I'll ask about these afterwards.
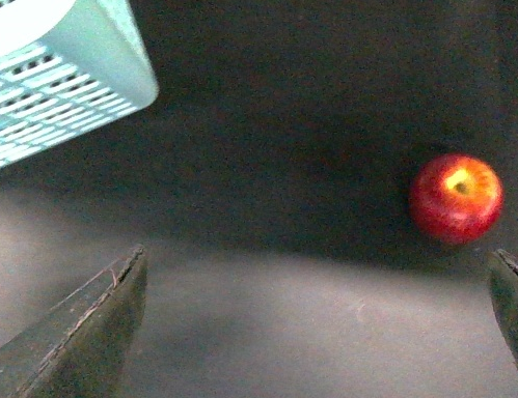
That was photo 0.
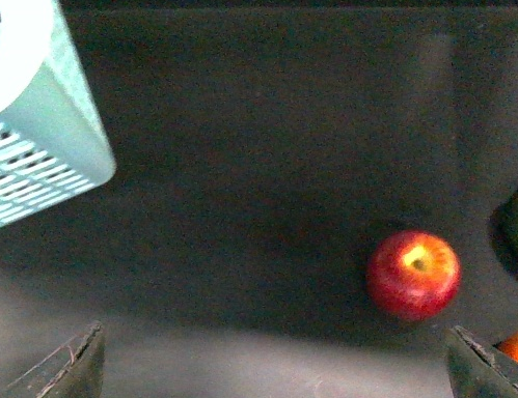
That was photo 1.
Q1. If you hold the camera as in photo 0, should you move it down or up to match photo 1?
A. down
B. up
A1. B. up

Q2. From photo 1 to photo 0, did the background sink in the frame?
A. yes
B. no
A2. B. no

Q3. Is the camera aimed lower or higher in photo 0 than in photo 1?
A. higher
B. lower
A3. B. lower

